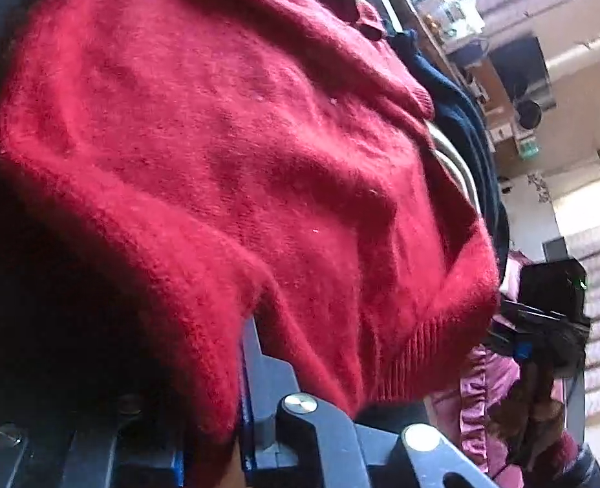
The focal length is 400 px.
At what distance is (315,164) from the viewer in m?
0.20

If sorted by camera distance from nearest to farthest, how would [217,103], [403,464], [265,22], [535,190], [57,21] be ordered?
[403,464], [57,21], [217,103], [265,22], [535,190]

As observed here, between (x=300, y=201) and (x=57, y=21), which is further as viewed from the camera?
(x=300, y=201)

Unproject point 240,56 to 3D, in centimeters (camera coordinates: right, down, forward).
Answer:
(-2.8, -9.8, 19.2)

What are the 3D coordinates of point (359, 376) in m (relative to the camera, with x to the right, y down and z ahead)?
(0.035, 0.072, 0.211)

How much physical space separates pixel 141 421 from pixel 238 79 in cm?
16.4

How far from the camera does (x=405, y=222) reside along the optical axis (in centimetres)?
30.2

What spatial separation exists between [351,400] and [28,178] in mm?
181

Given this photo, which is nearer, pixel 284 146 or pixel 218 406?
pixel 218 406

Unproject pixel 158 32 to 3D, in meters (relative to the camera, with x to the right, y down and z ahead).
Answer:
(-0.059, -0.094, 0.151)

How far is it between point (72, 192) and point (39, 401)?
0.215ft

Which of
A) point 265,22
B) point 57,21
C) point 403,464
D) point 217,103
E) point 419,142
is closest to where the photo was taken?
point 403,464

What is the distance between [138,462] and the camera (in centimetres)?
6.1

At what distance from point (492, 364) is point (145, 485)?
4.308 feet

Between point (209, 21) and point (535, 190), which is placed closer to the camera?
point (209, 21)

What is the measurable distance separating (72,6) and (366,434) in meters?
0.16

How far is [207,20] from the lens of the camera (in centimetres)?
18.0

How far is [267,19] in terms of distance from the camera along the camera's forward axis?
21.4 cm

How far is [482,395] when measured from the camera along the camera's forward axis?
113.3cm

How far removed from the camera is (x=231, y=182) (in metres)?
0.16

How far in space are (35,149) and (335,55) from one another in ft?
0.76

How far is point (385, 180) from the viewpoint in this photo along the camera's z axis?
265 mm

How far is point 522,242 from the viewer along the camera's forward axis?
113.39 inches
